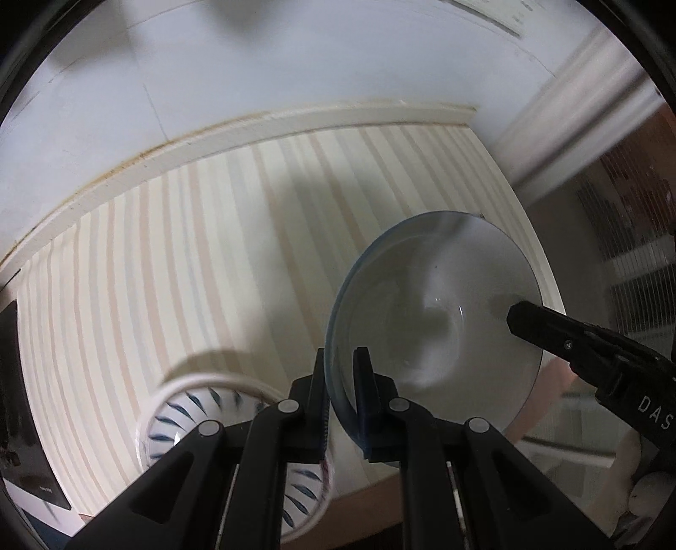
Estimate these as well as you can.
### What's the distance to the point at <481, 323> from the camera position?
Around 5.9 in.

### How far is the point at <196, 228> from me, looking through this camera?
Around 11.2 in.

### Please report the distance between the lens and the point at <544, 175>.
Around 15.0 in.

### I need to know which is nearer the camera, the point at <323, 494> or the point at <156, 202>.
The point at <323, 494>.

### Find the depth of the point at <361, 64>.
Around 10.1 in.

